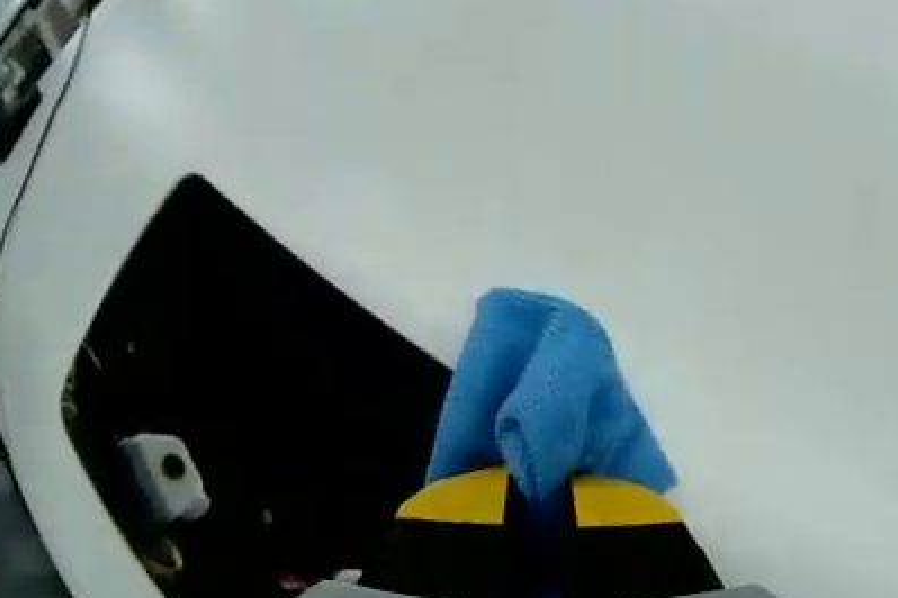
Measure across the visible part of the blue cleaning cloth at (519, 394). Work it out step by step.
Real size: about 4.9 cm
Edges: (452, 380), (643, 421)
Size in the image = sqrt((643 - 452)^2 + (421 - 380)^2) = 195 px
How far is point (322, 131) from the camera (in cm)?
19.6
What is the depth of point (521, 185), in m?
0.171
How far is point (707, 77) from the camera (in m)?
0.182
